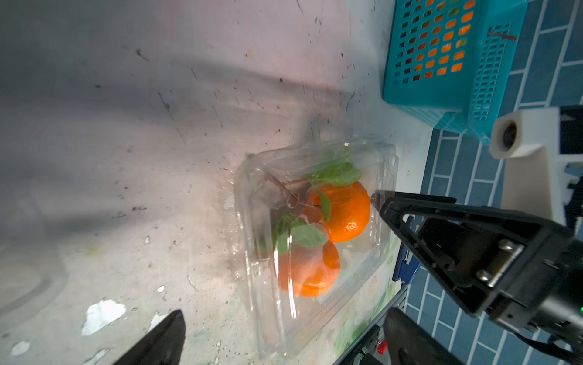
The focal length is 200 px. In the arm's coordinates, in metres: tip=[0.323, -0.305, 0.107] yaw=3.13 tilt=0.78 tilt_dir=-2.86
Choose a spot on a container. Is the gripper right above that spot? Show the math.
Container: at (290, 184)
Going straight down, the gripper lands at: (205, 240)
Offset right in the picture ~ 0.085 m
Offset up in the picture ~ 0.030 m
Picture right, in the arm's axes = (cos(yaw), sin(yaw)) = (cos(3.13), sin(3.13)) = (-1.000, 0.012)
Picture up, in the arm's axes = (-sin(yaw), cos(yaw)) = (-0.012, -1.000)
Move = offset right * picture right + offset up * picture up = 0.085 * (-1.000, 0.012) + 0.030 * (-0.012, -1.000) = (-0.085, -0.029) m
New position = tip + move = (0.323, -0.305) + (-0.085, -0.029) = (0.238, -0.334) m
Length of the move = sqrt((-0.085)**2 + (-0.029)**2) = 0.090 m
Lined up (within 0.02 m)? 0.090 >= 0.02, so no
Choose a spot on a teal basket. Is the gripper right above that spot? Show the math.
Teal basket: at (454, 39)
Going straight down, the gripper lands at: (205, 240)
Offset right in the picture ~ 0.248 m
Offset up in the picture ~ 0.165 m
Picture right, in the arm's axes = (cos(yaw), sin(yaw)) = (cos(3.13), sin(3.13)) = (-1.000, 0.012)
Picture up, in the arm's axes = (-sin(yaw), cos(yaw)) = (-0.012, -1.000)
Move = offset right * picture right + offset up * picture up = 0.248 * (-1.000, 0.012) + 0.165 * (-0.012, -1.000) = (-0.250, -0.162) m
New position = tip + move = (0.323, -0.305) + (-0.250, -0.162) = (0.073, -0.467) m
Length of the move = sqrt((-0.250)**2 + (-0.162)**2) = 0.298 m
Lined up (within 0.02 m)? 0.298 >= 0.02, so no
